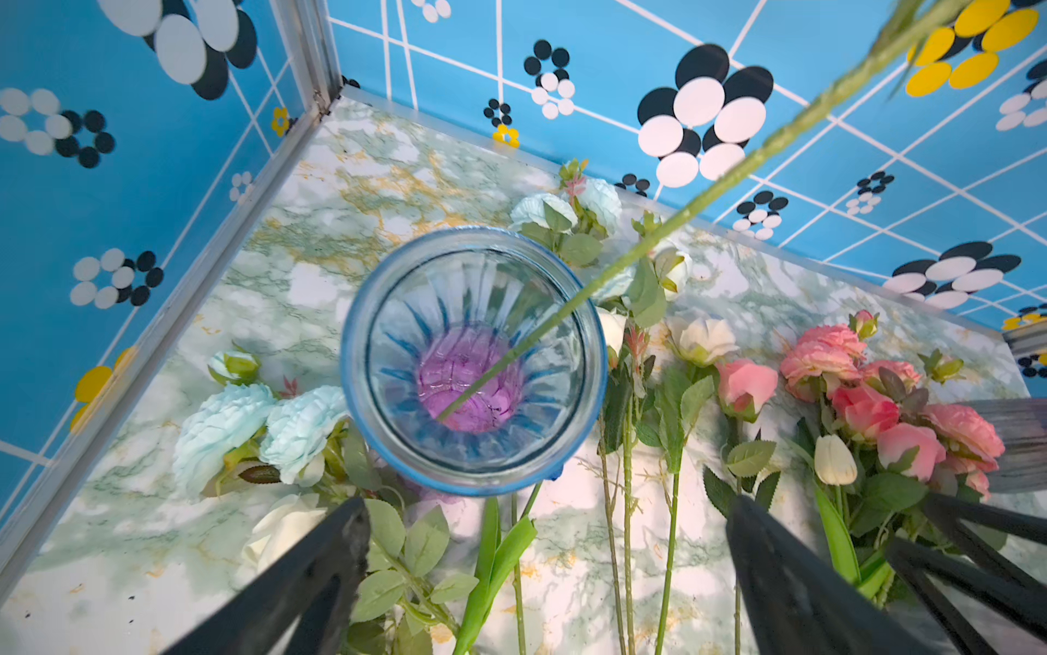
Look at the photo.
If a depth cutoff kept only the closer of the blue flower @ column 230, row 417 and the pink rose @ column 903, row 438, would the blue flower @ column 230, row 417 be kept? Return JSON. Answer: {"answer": "yes"}
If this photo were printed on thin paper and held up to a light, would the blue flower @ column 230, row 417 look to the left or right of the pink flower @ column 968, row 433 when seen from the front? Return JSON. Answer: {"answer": "left"}
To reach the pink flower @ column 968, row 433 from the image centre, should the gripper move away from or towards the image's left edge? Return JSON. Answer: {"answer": "away from"}
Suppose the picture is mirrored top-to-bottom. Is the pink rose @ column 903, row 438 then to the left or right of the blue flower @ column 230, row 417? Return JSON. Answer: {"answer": "right"}
